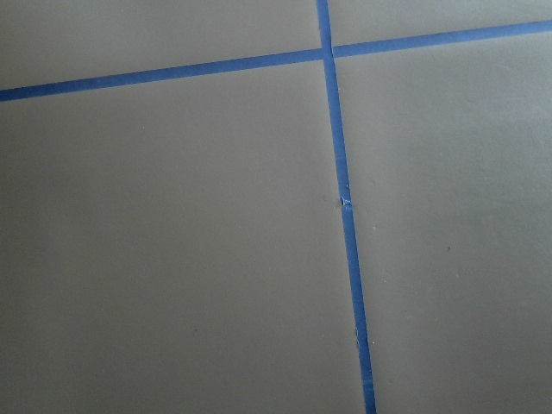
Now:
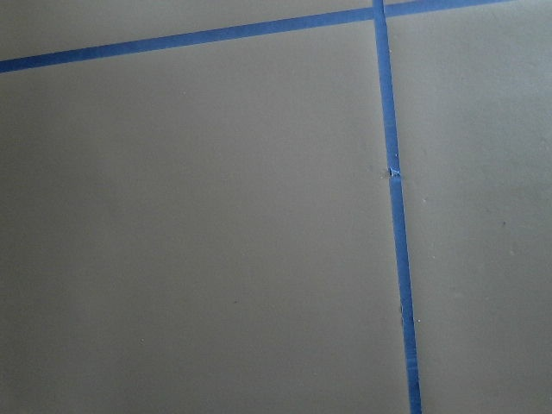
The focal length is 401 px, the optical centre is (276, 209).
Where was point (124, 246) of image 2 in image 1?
[84, 278]
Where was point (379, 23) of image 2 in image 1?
[328, 63]
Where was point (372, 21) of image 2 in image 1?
[321, 61]
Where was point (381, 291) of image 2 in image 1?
[337, 316]
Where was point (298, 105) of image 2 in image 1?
[254, 139]
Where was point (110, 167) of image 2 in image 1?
[70, 200]
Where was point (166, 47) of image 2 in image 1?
[125, 83]
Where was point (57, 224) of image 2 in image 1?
[15, 257]
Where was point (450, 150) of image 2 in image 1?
[397, 180]
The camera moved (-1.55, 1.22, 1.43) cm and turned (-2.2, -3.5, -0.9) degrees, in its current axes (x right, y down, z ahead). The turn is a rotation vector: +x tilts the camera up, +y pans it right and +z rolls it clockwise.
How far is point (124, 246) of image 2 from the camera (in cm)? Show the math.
Match in image 1: (84, 278)
Lens distortion: small
Without the rotation = (84, 278) rotated by (2.2, 3.5, 0.9) degrees = (113, 258)
Disparity in y = 258 - 246 = 12 px
Pixels from centre = 258 - 209 = 49 px
Depth = (focal length * move down - pixels from centre * move ahead) / disparity = (401 * 1.22 - 49 * 1.43) / 12 = (489.22 - 70.07) / 12 = 419.15 / 12 = 34.9 cm
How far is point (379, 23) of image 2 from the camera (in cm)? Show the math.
Match in image 1: (328, 63)
Lens distortion: small
Without the rotation = (328, 63) rotated by (2.2, 3.5, 0.9) degrees = (357, 45)
Disparity in x = 357 - 379 = -22 px
Pixels from centre = 357 - 276 = 81 px
Depth = (focal length * move right - pixels from centre * move ahead) / disparity = (401 * (-1.55) - 81 * 1.43) / (-22) = (-621.55 - 115.83) / (-22) = -737.38 / (-22) = 33.5 cm
